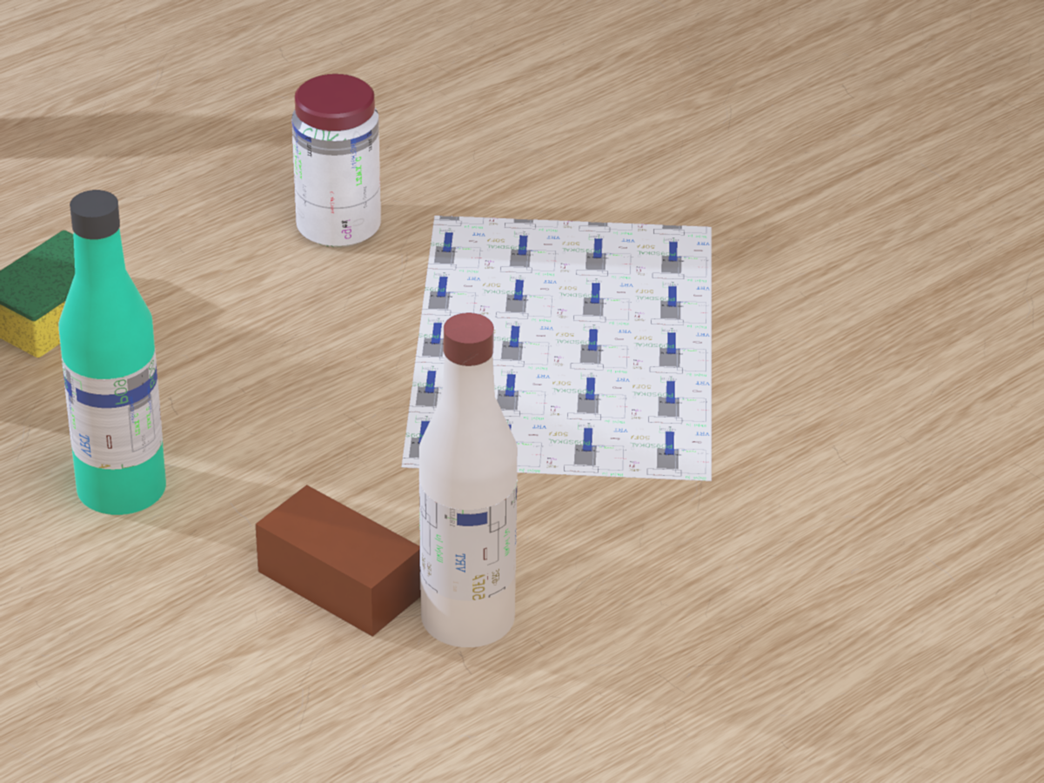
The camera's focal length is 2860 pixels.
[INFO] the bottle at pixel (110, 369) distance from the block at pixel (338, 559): 19 centimeters
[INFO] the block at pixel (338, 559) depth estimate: 181 centimeters
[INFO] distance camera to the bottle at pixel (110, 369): 182 centimeters
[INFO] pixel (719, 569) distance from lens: 187 centimeters
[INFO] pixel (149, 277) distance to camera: 211 centimeters
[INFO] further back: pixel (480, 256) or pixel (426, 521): pixel (480, 256)
